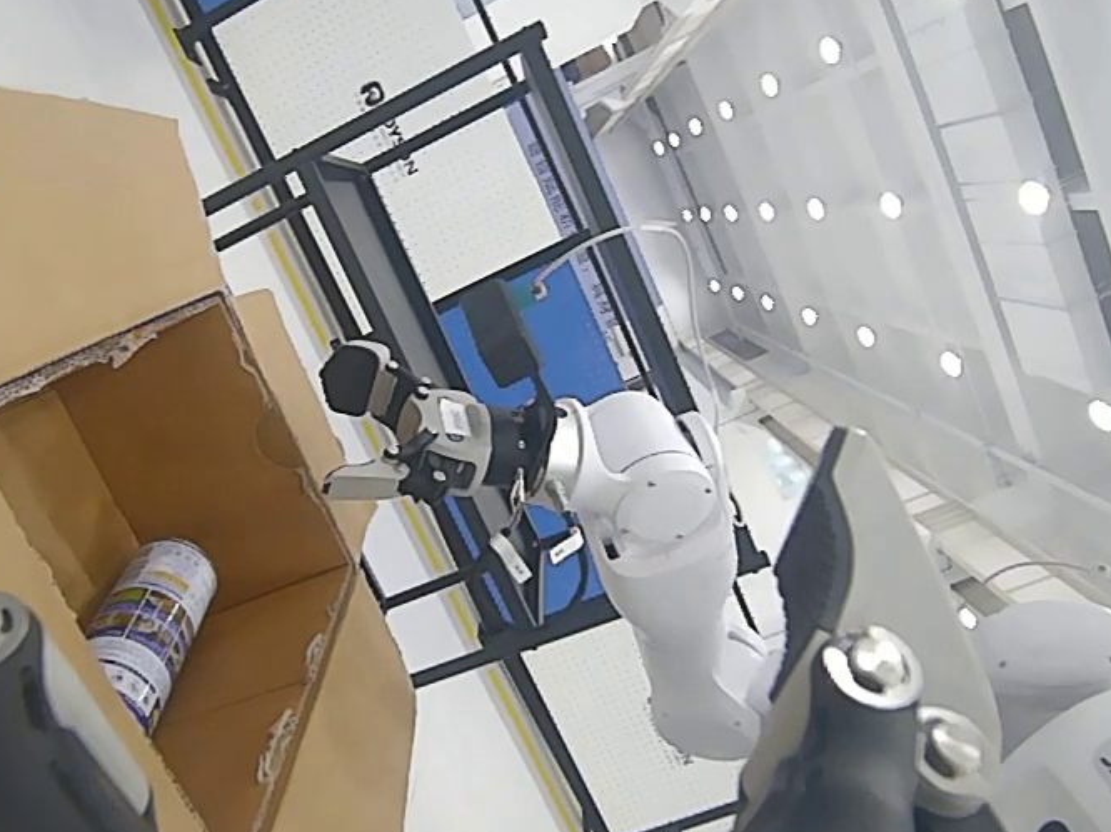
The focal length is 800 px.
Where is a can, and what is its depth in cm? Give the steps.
Location: (140, 631)
Edge pixels: (100, 606), (189, 646)
Apparent size = sqrt((189 - 100)^2 + (646 - 606)^2) = 98 px
Real size ≈ 6.1 cm
Distance from the camera = focal length * real size / apparent size = 800 * 6.1 / 98 = 49.8 cm
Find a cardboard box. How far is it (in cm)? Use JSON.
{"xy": [125, 405], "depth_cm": 59.7}
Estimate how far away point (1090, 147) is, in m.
4.26
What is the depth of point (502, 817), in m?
2.88
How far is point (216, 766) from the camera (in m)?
0.42
